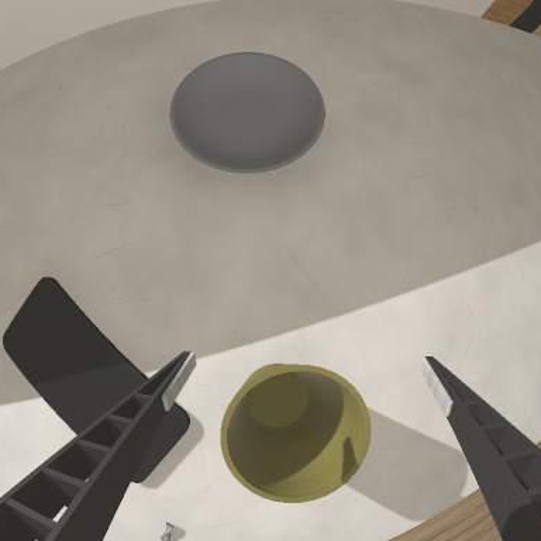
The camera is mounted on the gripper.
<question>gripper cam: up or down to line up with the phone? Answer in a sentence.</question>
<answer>Camera frame says down.</answer>
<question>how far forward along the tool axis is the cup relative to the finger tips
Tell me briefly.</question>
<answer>About 2.8 inches.</answer>
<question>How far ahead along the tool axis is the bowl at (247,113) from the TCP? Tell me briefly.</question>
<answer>About 6.8 inches.</answer>
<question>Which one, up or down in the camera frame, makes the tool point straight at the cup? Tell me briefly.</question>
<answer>Down, as the camera sees it.</answer>
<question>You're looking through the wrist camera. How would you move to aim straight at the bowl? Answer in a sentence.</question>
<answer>Shift 2.0 inches left and 4.7 inches up.</answer>
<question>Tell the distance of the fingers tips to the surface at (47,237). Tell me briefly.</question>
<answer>approx 9.1 inches</answer>
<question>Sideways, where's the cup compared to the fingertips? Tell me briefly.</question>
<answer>0.4 inches left, more or less.</answer>
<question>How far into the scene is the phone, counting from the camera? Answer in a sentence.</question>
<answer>The camera is 7.2 inches from the phone.</answer>
